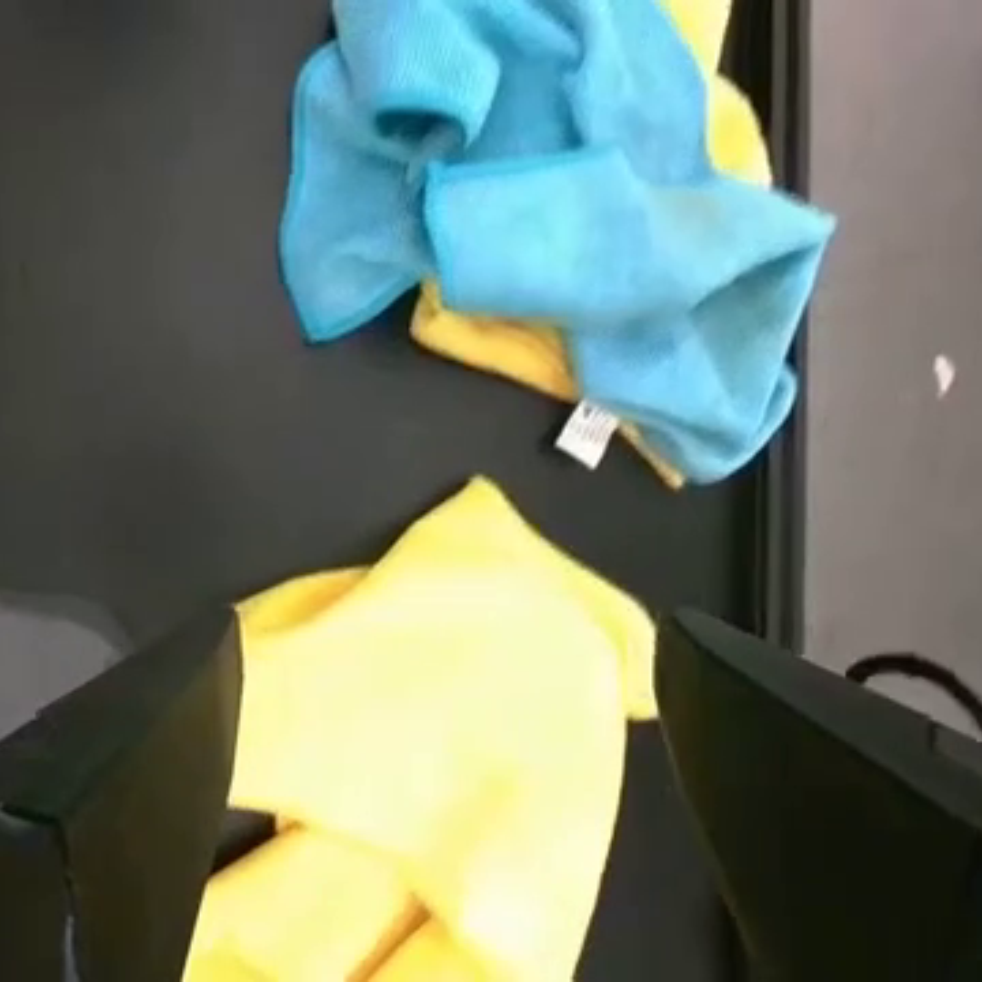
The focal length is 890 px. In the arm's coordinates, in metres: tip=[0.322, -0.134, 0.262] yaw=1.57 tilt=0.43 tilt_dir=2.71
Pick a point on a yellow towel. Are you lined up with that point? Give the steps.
Yellow towel: at (445, 751)
Spot straight below the gripper: (276, 560)
Gap right in the image ≈ 0.065 m
Gap up in the image ≈ -0.075 m
Image right, in the arm's axes = (cos(yaw), sin(yaw)) = (cos(1.57), sin(1.57)) = (0.001, 1.000)
Image up, in the arm's axes = (-sin(yaw), cos(yaw)) = (-1.000, 0.001)
Move = gap right × image right + gap up × image up = 0.065 × (0.001, 1.000) + (-0.075) × (-1.000, 0.001) = (0.075, 0.065) m
Goal = tip + move = (0.322, -0.134) + (0.075, 0.065) = (0.397, -0.069) m
Length of the move = √(0.075² + 0.065²) = 0.099 m
Lined up (within 0.02 m)? 0.099 ≥ 0.02, so no
